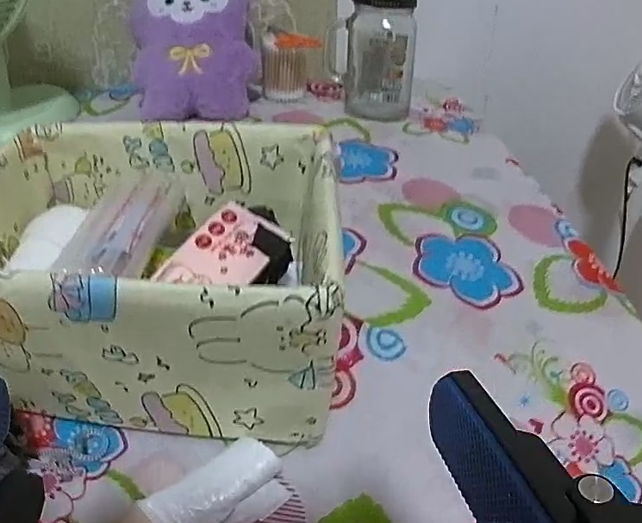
**The spot at 552,5 and the spot at 65,148: which of them is farther from the lens?
A. the spot at 552,5
B. the spot at 65,148**
A

**Which lies at a shorter distance from the camera: the spot at 505,276 or the spot at 400,204?
A. the spot at 505,276
B. the spot at 400,204**
A

**The spot at 485,207 to the spot at 437,315, how far?
A. 14.9cm
B. 23.4cm**
A

**Looking at this photo, what's the depth of the spot at 485,207?
A. 43.3cm
B. 72.7cm**
A

**Which is farther from the spot the photo was taken from, the spot at 245,338 or the spot at 437,315?
A. the spot at 245,338
B. the spot at 437,315**
B

**what is distance between the spot at 65,148 and the spot at 552,5
A. 38.3cm
B. 67.5cm
C. 119.2cm**
B

